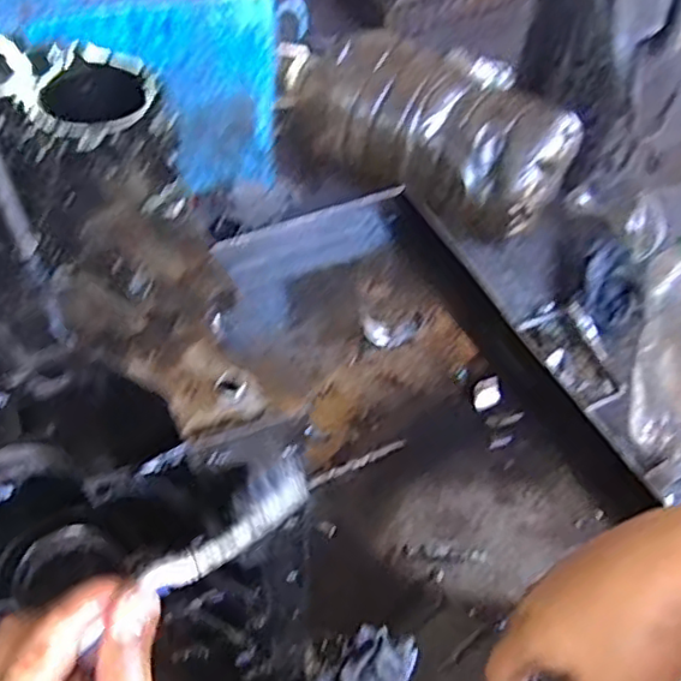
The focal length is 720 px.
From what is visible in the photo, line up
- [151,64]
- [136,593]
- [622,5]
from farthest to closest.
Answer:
[622,5], [151,64], [136,593]

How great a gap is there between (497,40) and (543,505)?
3.065 ft

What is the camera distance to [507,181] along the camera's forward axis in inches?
35.44

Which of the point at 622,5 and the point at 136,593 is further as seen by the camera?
the point at 622,5

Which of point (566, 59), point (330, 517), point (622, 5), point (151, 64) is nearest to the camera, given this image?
point (330, 517)

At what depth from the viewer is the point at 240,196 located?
962 millimetres

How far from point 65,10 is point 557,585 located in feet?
2.405

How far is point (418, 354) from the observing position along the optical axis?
86.6 cm

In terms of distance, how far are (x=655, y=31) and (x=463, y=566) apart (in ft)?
2.114

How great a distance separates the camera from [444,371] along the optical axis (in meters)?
0.863

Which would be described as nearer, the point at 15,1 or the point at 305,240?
the point at 15,1

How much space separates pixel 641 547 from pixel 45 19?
75.1cm

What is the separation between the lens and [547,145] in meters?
0.882

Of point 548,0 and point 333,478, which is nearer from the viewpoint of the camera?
point 333,478

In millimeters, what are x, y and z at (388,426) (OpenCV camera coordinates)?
(52, 100, 803)

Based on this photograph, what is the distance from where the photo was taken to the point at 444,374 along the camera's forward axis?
86.2 cm

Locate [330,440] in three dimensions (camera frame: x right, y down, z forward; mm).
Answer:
(-12, 112, 781)

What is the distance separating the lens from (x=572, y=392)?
2.671 ft

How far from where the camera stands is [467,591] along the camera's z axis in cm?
68.5

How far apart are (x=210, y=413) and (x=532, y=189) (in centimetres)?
71.4

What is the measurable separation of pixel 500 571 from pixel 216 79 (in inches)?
24.47

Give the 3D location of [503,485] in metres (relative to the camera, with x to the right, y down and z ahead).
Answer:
(0.172, 0.158, 0.767)

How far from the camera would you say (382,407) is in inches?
32.04
